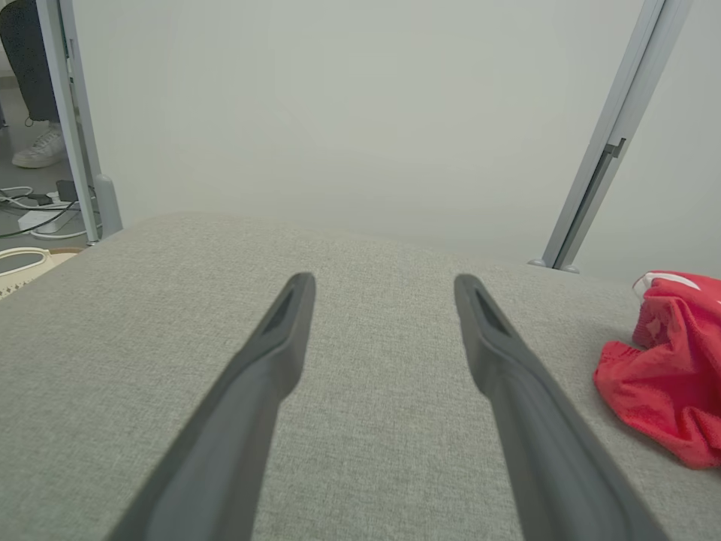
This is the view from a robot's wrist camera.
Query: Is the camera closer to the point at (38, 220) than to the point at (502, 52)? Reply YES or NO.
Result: NO.
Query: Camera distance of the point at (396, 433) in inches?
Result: 9.0 in.
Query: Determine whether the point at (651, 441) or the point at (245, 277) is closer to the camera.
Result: The point at (651, 441).
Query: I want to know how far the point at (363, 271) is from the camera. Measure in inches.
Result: 15.3 in.
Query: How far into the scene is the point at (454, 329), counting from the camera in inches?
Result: 12.3 in.
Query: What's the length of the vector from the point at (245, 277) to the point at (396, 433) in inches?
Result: 8.2 in.
